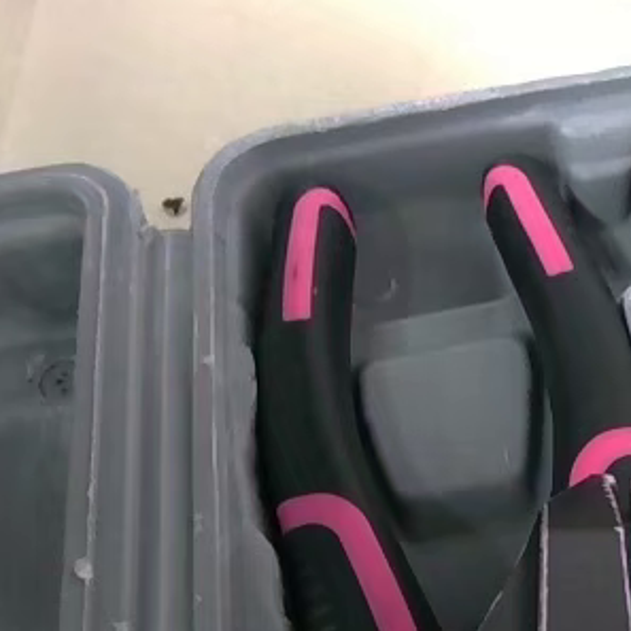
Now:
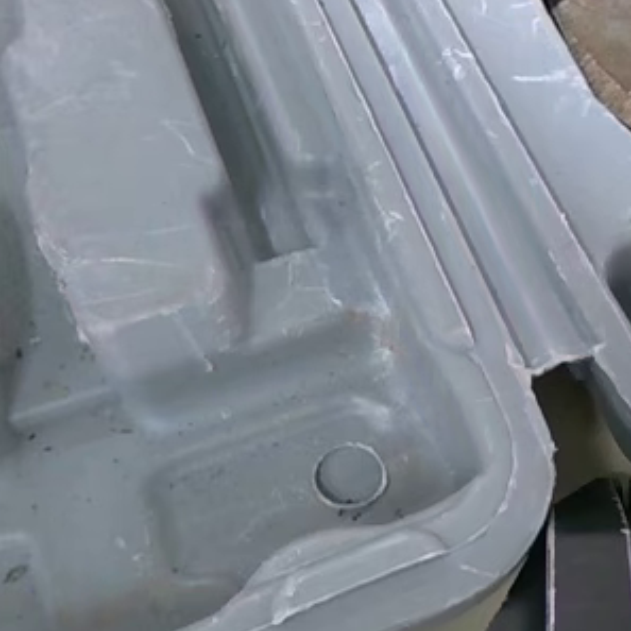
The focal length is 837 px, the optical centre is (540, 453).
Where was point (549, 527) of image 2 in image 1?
on the gripper
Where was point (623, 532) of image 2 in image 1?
on the gripper
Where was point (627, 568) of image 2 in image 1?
on the gripper
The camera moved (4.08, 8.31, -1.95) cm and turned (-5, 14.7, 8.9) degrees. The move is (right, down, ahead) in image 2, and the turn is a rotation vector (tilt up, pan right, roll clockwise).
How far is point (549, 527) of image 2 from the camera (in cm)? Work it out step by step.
Same point in image 1: it moves with the camera, so can't triangulate
Depth ≈ 8.1 cm
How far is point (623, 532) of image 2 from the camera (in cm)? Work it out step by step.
Same point in image 1: it moves with the camera, so can't triangulate
Depth ≈ 7.9 cm
